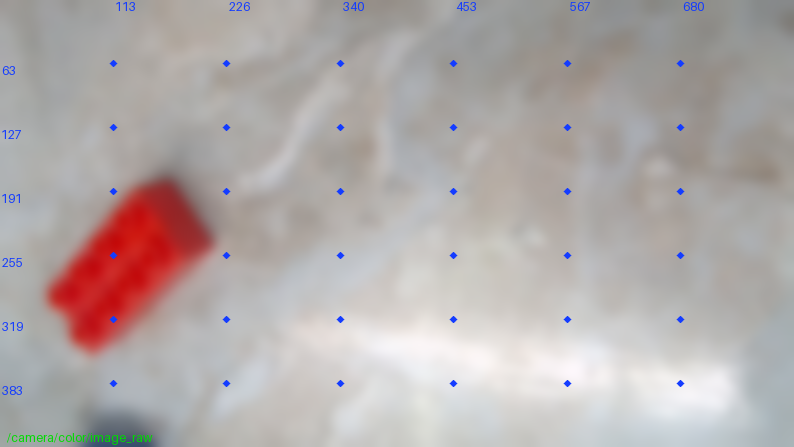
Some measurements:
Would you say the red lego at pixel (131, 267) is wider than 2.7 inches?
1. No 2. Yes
1. No
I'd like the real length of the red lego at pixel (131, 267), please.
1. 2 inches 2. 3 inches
2. 3 inches
